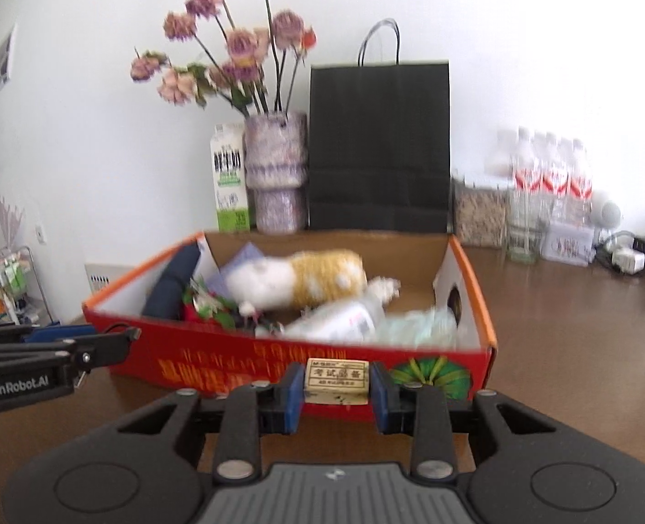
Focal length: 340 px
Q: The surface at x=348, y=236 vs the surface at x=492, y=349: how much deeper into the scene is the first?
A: 23.0cm.
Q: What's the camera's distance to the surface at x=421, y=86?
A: 50.7cm.
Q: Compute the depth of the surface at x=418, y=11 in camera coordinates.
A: 54.1cm.
